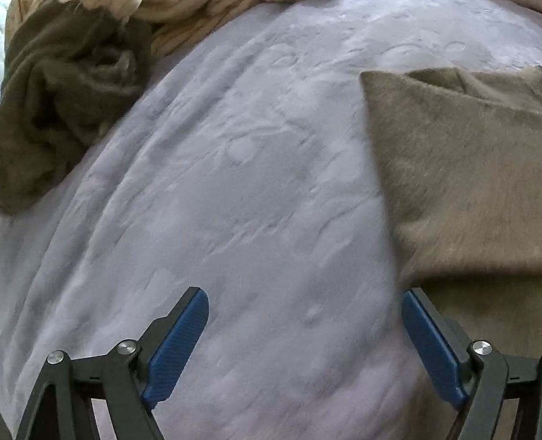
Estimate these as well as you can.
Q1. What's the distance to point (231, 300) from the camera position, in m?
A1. About 0.142 meters.

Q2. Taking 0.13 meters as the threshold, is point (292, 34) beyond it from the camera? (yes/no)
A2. Yes.

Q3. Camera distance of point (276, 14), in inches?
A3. About 11.6 inches.

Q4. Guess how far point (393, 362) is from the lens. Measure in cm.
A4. About 10.6 centimeters.

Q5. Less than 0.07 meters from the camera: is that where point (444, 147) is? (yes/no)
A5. No.

